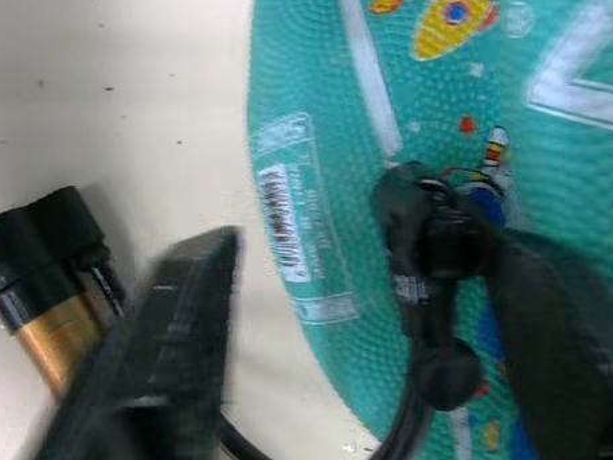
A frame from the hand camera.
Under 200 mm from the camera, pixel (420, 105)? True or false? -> true
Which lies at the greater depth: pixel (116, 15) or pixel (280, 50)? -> pixel (116, 15)
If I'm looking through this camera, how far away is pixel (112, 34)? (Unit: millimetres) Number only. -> 207
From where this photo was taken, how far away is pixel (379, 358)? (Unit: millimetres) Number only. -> 130
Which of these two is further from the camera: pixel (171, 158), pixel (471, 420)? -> pixel (171, 158)
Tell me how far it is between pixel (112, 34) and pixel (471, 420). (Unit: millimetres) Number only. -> 189
